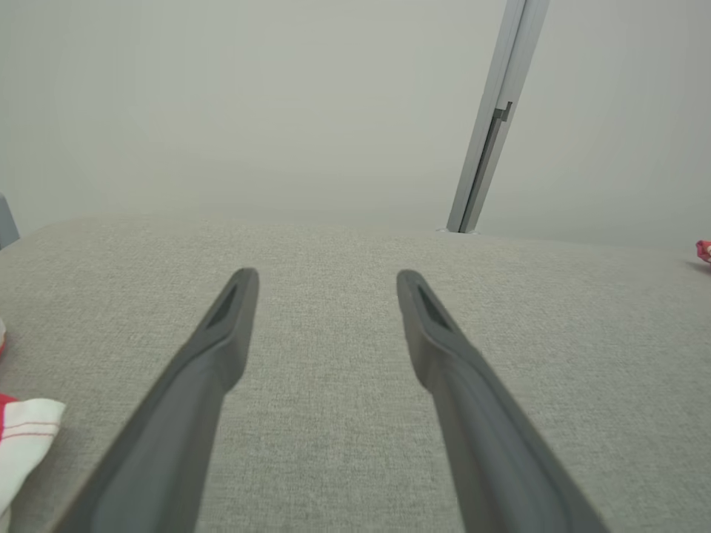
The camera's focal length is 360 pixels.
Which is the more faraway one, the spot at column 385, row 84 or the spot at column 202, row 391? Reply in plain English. Ranking the spot at column 385, row 84 and the spot at column 202, row 391 by depth, the farther comes out as the spot at column 385, row 84.
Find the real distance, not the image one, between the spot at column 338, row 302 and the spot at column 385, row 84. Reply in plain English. The spot at column 338, row 302 and the spot at column 385, row 84 sit about 47.8 cm from each other.
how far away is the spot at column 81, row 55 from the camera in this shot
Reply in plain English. The spot at column 81, row 55 is at a depth of 57.3 cm.
